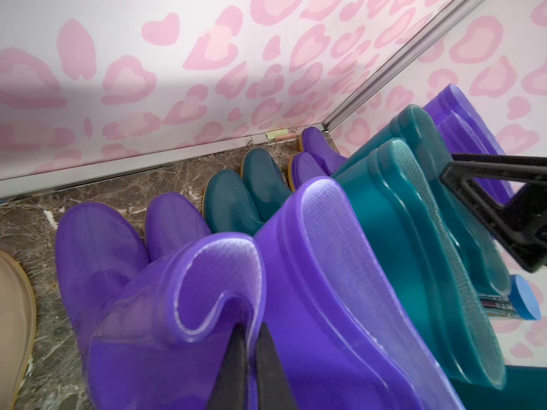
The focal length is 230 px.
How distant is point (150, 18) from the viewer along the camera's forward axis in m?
0.197

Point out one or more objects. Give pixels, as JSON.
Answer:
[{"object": "purple boot", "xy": [149, 312]}]

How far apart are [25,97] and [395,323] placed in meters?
0.332

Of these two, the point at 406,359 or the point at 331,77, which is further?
the point at 331,77

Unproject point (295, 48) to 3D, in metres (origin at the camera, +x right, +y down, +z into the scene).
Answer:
(0.030, -0.215, 0.341)

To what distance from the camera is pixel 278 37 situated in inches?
12.00

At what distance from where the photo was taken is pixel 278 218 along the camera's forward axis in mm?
119

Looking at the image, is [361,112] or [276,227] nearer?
[276,227]

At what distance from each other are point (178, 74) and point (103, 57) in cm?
8.2

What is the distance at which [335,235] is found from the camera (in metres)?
0.112

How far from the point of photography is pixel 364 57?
1.578 feet

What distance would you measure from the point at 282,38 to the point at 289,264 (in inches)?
12.23

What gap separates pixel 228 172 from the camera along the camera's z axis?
37.5 centimetres

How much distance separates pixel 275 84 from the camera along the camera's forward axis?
0.395 metres

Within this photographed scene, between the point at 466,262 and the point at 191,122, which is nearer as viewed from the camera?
the point at 466,262

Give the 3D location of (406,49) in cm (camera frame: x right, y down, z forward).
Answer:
(28.1, -31.2, 52.4)

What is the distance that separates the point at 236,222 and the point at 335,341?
0.794ft

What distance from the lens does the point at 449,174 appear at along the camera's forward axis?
198mm
